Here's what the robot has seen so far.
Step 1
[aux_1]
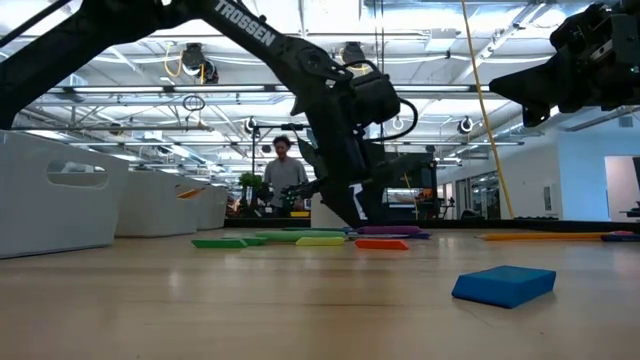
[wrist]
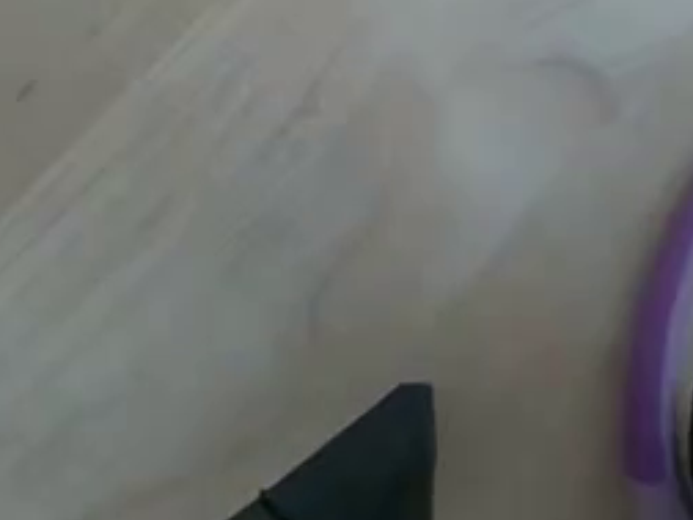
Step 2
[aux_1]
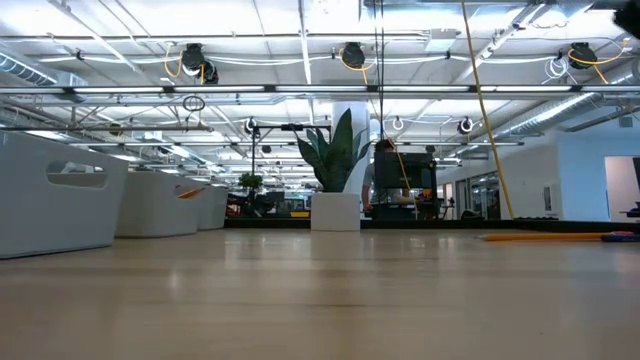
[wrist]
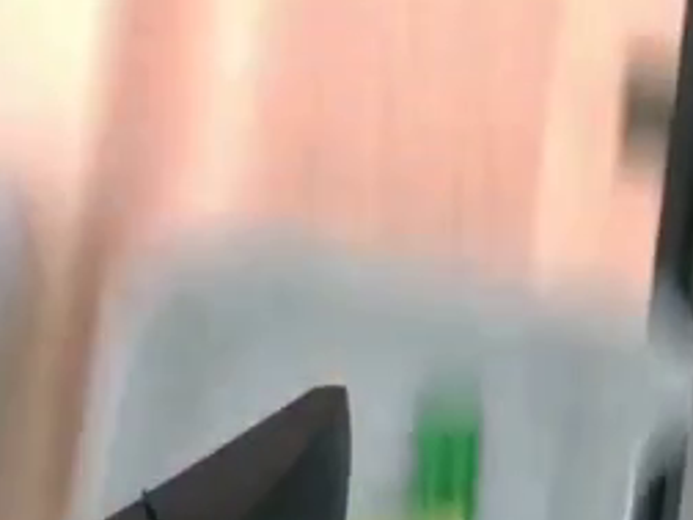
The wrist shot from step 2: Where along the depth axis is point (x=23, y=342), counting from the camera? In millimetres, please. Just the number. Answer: 280
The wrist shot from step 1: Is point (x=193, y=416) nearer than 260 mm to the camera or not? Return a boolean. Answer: True
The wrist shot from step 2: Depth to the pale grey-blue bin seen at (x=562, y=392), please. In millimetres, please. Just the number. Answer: 291
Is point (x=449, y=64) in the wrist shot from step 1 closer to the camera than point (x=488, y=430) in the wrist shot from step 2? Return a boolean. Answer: True
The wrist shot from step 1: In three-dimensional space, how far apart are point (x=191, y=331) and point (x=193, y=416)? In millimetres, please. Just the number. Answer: 10
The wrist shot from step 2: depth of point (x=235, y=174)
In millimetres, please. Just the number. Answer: 284
